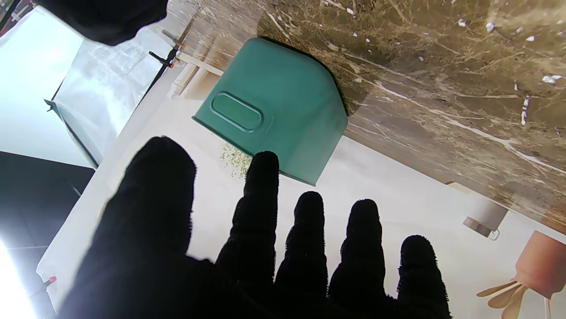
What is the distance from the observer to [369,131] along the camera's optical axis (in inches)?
18.42

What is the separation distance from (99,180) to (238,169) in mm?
742

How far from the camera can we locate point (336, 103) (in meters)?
0.360

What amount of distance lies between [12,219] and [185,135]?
2.536 meters

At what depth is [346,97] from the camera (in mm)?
373

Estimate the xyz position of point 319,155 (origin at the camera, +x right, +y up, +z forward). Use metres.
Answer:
(0.056, 0.014, 0.414)

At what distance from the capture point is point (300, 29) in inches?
10.09

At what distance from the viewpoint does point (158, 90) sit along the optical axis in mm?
1080

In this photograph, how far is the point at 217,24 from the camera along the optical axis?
390 millimetres

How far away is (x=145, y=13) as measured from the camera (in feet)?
0.634

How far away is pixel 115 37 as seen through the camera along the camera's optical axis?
193mm

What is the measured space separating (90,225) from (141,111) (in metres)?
0.538

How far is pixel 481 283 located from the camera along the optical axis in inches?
17.97

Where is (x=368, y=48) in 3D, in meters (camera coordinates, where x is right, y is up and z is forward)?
(0.075, 0.104, 0.220)

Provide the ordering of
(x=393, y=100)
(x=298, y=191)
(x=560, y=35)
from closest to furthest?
(x=560, y=35)
(x=393, y=100)
(x=298, y=191)

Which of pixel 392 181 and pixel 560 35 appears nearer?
pixel 560 35

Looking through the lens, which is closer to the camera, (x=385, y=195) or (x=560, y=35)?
(x=560, y=35)

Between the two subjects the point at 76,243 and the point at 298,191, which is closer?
the point at 298,191

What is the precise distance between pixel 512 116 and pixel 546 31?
0.094 m

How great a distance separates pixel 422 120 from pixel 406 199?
315 mm

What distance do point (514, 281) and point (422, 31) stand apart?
52.3 cm

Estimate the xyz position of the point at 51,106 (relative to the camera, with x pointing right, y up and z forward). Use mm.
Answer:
(-2030, 491, 2058)

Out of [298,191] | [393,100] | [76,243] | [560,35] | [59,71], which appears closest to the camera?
[560,35]
